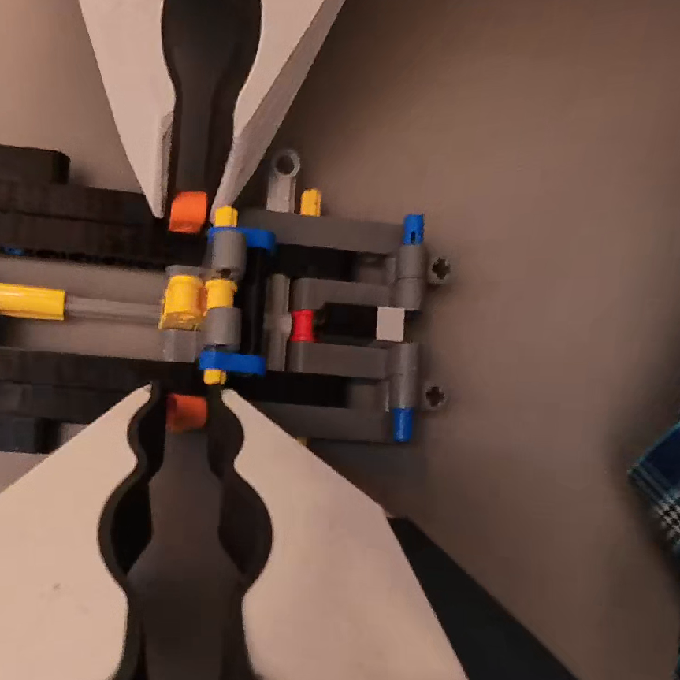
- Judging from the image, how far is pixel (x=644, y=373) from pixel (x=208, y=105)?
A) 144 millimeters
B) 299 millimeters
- A) 144 millimeters
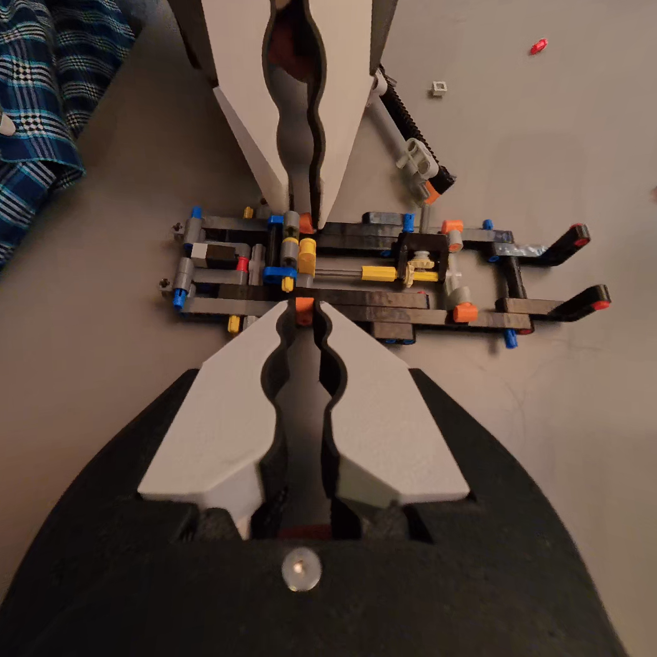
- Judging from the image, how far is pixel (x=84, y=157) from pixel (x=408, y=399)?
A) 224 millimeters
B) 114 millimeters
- A) 224 millimeters
